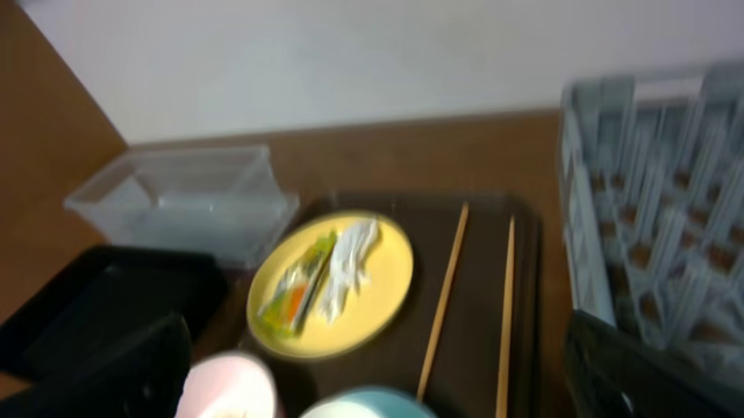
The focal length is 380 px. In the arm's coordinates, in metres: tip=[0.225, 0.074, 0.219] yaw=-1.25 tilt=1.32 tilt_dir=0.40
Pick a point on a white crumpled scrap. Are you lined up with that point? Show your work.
White crumpled scrap: at (349, 261)
Spot straight below the gripper: below the image
Error right in the image ≈ -0.087 m
Error up in the image ≈ 0.226 m
Image right, in the arm's axes = (cos(yaw), sin(yaw)) = (cos(-1.25), sin(-1.25)) = (0.315, -0.949)
Image up, in the arm's axes = (-sin(yaw), cos(yaw)) = (0.949, 0.315)
Move = error right * image right + error up * image up = -0.087 * (0.315, -0.949) + 0.226 * (0.949, 0.315) = (0.187, 0.154) m
New position = tip + move = (0.225, 0.074) + (0.187, 0.154) = (0.412, 0.228) m
Length of the move = sqrt(0.187^2 + 0.154^2) = 0.242 m
Lined up (within 0.02 m)? 0.242 >= 0.02, so no
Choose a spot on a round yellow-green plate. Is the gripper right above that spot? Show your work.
Round yellow-green plate: at (383, 281)
Spot straight below the gripper: below the image
Error right in the image ≈ -0.056 m
Error up in the image ≈ 0.206 m
Image right, in the arm's axes = (cos(yaw), sin(yaw)) = (cos(-1.25), sin(-1.25)) = (0.315, -0.949)
Image up, in the arm's axes = (-sin(yaw), cos(yaw)) = (0.949, 0.315)
Move = error right * image right + error up * image up = -0.056 * (0.315, -0.949) + 0.206 * (0.949, 0.315) = (0.178, 0.118) m
New position = tip + move = (0.225, 0.074) + (0.178, 0.118) = (0.403, 0.192) m
Length of the move = sqrt(0.178^2 + 0.118^2) = 0.214 m
Lined up (within 0.02 m)? 0.214 >= 0.02, so no
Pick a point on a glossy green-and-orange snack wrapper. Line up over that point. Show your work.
Glossy green-and-orange snack wrapper: at (294, 294)
Spot straight below the gripper: below the image
Error right in the image ≈ -0.154 m
Error up in the image ≈ 0.206 m
Image right, in the arm's axes = (cos(yaw), sin(yaw)) = (cos(-1.25), sin(-1.25)) = (0.315, -0.949)
Image up, in the arm's axes = (-sin(yaw), cos(yaw)) = (0.949, 0.315)
Move = error right * image right + error up * image up = -0.154 * (0.315, -0.949) + 0.206 * (0.949, 0.315) = (0.147, 0.211) m
New position = tip + move = (0.225, 0.074) + (0.147, 0.211) = (0.372, 0.285) m
Length of the move = sqrt(0.147^2 + 0.211^2) = 0.257 m
Lined up before the move (within 0.02 m)? 0.257 >= 0.02, so no
